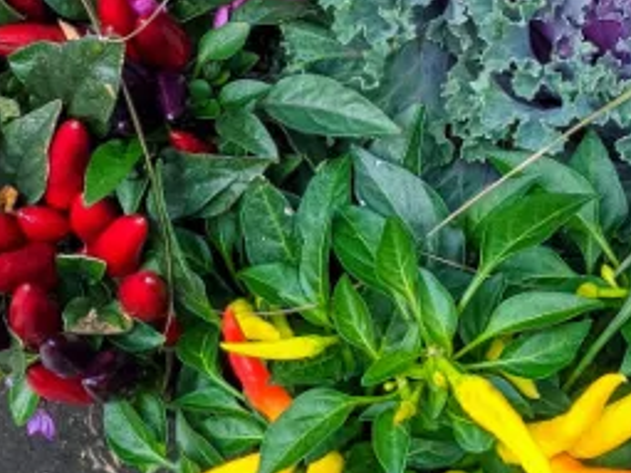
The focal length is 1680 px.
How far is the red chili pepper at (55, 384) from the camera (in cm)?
63.9
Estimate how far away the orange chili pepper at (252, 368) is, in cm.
61.3
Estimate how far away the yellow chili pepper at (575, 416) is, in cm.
54.9
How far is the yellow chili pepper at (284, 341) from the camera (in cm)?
58.7
